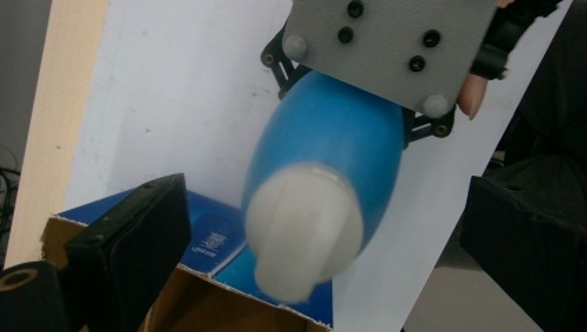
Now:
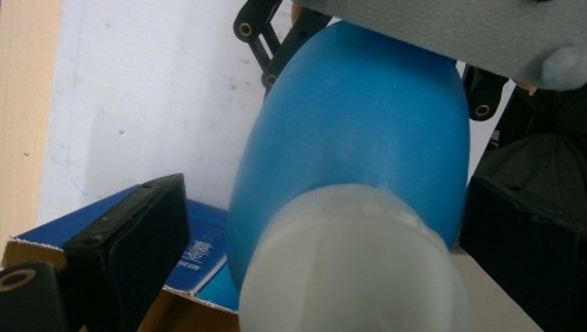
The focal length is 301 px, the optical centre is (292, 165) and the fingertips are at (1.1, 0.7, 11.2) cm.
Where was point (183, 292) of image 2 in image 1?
[201, 274]
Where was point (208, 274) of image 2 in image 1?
[223, 261]
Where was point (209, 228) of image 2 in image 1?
[224, 223]
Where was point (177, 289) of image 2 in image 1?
[196, 271]
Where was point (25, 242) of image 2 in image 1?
[64, 219]
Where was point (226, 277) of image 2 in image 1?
[240, 265]
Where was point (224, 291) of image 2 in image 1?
[239, 277]
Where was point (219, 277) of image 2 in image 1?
[233, 265]
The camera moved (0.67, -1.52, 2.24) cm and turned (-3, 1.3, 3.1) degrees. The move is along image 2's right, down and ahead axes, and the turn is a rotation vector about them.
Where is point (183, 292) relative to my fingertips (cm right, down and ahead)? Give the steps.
Match in image 1: (201, 274)
Lens distortion: small
Without the rotation = (201, 274) rotated by (3, -1.3, -3.1) degrees = (201, 262)
Shift in y = 262 - 292 = -30 px
Pixels from centre = 262 - 165 = 97 px
Depth = (focal length · move down - pixels from centre · move ahead) / shift = (301 · (-1.52) - 97 · 2.24) / (-30) = (-457.52 - 217.28) / (-30) = -674.8 / (-30) = 22.5 cm
Right of the camera = (x - centre x) · depth / focal length = (183 - 292) · 22.5 / 301 = -8.1 cm
Down from the camera = (y - centre y) · depth / focal length = (292 - 165) · 22.5 / 301 = 9.5 cm
From the fingertips = (right, down, depth) - fingertips = (-8.1, 9.5, 22.5) - (1.1, 0.7, 11.2) = (-9.2, 8.8, 11.3) cm
Between the fingers? no
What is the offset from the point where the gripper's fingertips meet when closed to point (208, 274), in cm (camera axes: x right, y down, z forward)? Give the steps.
Match in image 1: (223, 261)
Lens distortion: small
Without the rotation = (223, 261) rotated by (3, -1.3, -3.1) degrees = (222, 248)
Shift in y = 248 - 274 = -26 px
Pixels from centre = 248 - 165 = 83 px
Depth = (focal length · move down - pixels from centre · move ahead) / shift = (301 · (-1.52) - 83 · 2.24) / (-26) = (-457.52 - 185.92) / (-26) = -643.44 / (-26) = 24.7 cm
Right of the camera = (x - centre x) · depth / focal length = (208 - 292) · 24.7 / 301 = -6.9 cm
Down from the camera = (y - centre y) · depth / focal length = (274 - 165) · 24.7 / 301 = 8.9 cm
From the fingertips = (right, down, depth) - fingertips = (-6.9, 8.9, 24.7) - (1.1, 0.7, 11.2) = (-8.0, 8.2, 13.5) cm
Between the fingers? no
